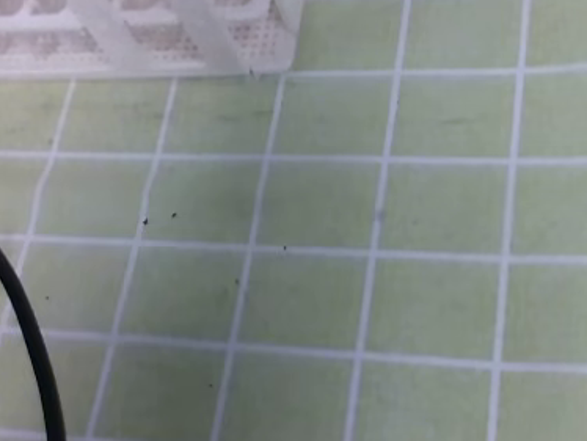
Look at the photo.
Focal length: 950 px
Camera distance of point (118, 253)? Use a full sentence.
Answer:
The z-distance from the camera to point (118, 253) is 37.6cm.
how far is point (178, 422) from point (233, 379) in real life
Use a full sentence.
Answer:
From point (233, 379) to point (178, 422) it is 2.5cm.
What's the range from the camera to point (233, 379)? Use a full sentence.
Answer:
Point (233, 379) has a depth from the camera of 34.1cm.
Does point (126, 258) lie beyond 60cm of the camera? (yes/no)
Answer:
No
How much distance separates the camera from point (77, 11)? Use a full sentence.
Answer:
The distance from the camera to point (77, 11) is 37.6cm.
